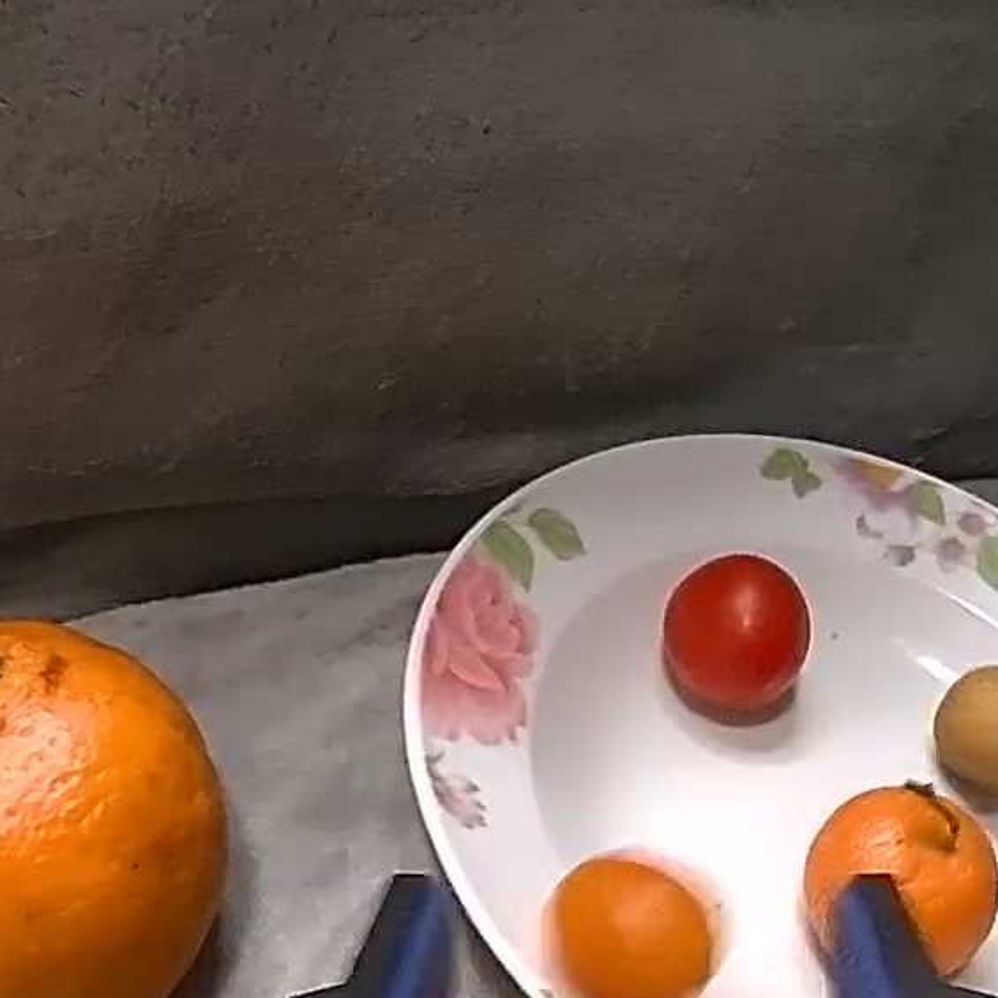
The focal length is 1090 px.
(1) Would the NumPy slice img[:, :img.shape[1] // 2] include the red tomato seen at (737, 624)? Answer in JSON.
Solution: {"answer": "no"}
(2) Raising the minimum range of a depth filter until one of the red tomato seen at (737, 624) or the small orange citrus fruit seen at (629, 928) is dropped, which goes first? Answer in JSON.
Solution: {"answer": "the small orange citrus fruit"}
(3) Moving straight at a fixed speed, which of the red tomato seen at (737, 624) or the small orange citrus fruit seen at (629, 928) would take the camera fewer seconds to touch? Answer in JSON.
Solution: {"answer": "the small orange citrus fruit"}
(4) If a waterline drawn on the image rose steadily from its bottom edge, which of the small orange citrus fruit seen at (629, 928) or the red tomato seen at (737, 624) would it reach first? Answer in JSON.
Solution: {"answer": "the small orange citrus fruit"}
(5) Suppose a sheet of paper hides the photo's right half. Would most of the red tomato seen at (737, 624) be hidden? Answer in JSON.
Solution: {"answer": "yes"}
